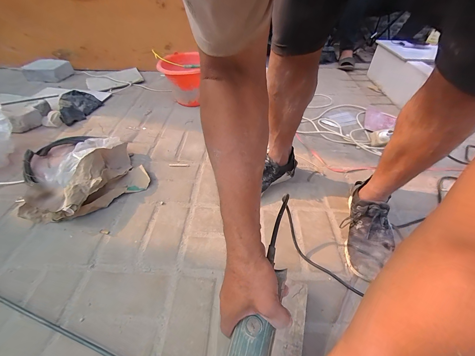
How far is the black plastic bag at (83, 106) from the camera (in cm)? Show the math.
Edge pixels: (61, 121), (102, 102)
Real size ≈ 22.1 cm
Size in pixels = √((102 − 61)² + (121 − 102)²) = 45 px
Focal length ≈ 230 px
Distance = focal length × real size ÷ size in pixels = 230 × 22.1 ÷ 45 = 113.0 cm
